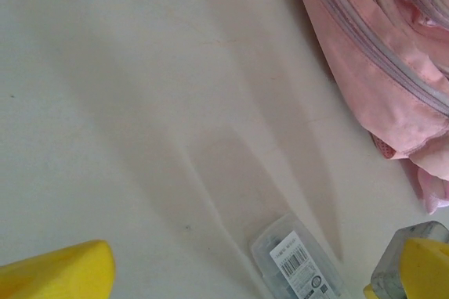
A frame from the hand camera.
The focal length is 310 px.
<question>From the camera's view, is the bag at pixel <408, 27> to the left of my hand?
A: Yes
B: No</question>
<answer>B: No</answer>
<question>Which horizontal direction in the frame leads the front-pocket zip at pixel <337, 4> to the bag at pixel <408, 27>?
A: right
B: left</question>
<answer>A: right</answer>
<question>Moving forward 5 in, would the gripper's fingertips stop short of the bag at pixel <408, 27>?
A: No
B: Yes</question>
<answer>B: Yes</answer>
